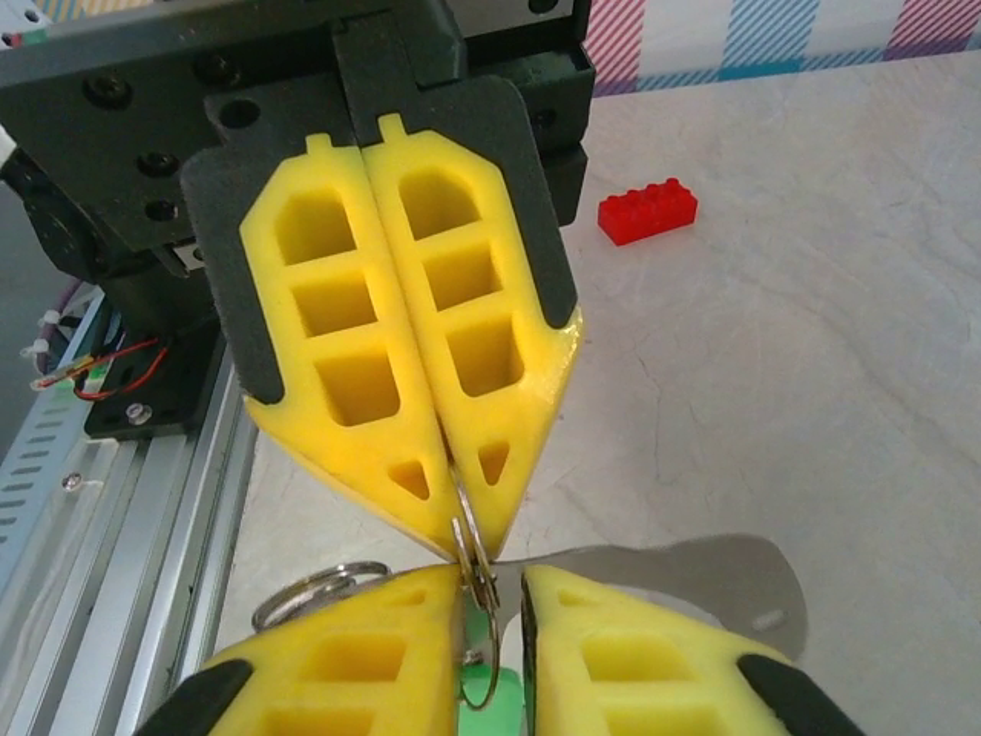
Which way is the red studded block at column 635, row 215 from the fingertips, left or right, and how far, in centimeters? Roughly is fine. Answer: Right 10 centimeters.
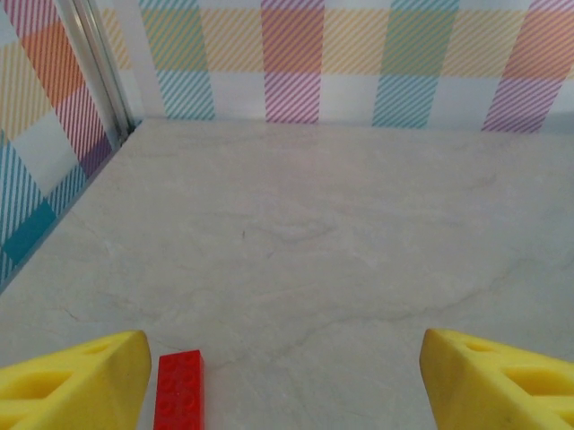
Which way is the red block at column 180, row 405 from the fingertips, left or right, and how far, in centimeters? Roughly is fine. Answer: Left 7 centimeters.
